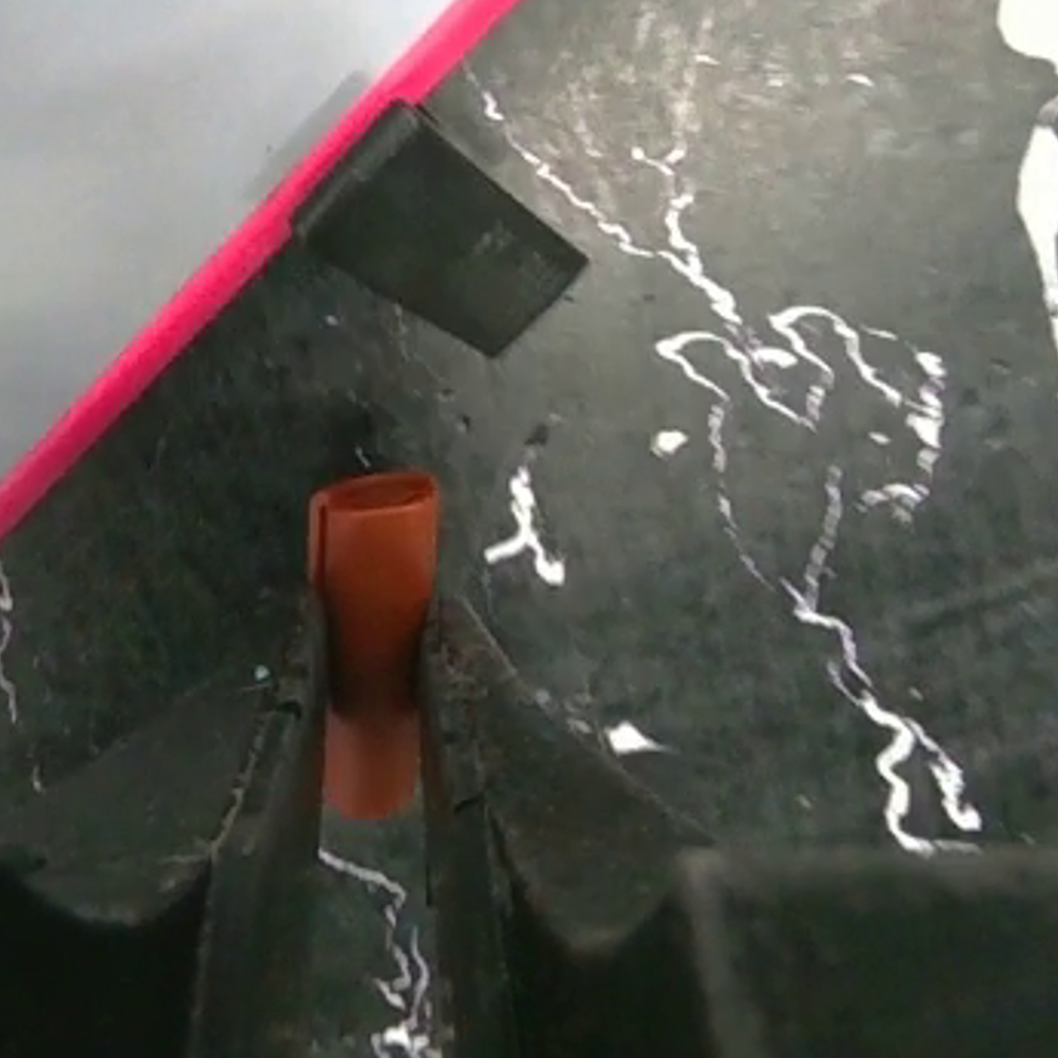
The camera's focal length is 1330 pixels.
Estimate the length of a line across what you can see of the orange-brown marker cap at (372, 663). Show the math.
Physical size ≈ 3.9 cm
Opposite edges: (372, 476), (372, 817)
Size in pixels = 817 − 476 = 341 px
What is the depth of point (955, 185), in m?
0.143
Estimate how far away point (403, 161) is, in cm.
9.9
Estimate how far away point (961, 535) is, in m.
0.163
